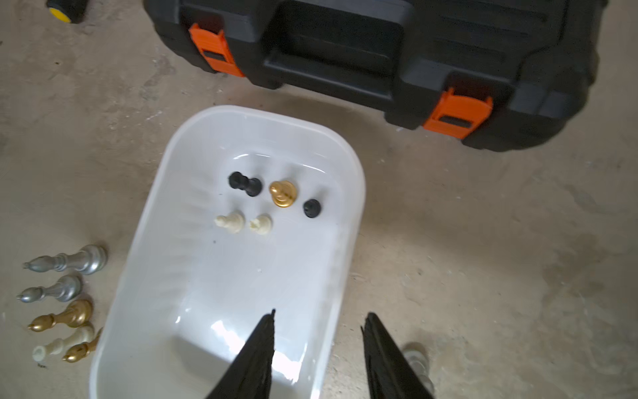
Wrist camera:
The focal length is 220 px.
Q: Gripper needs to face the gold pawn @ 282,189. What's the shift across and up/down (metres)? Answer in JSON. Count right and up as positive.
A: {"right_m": -0.034, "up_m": 0.003}
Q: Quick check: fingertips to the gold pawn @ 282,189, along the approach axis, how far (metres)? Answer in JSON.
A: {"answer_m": 0.125}
